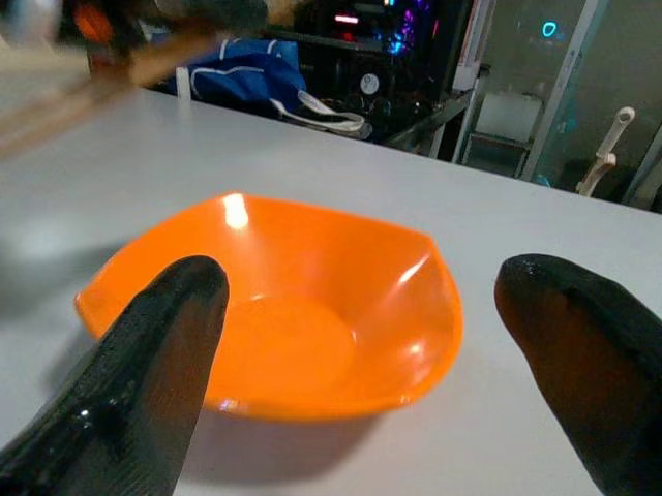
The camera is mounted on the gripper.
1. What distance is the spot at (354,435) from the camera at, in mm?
194 mm
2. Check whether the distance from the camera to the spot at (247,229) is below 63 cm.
yes
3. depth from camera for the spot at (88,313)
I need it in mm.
169 mm
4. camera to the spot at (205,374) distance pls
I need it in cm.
8.7 cm
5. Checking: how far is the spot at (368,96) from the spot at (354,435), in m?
0.890 m
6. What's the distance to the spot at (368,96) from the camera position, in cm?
96.9 cm
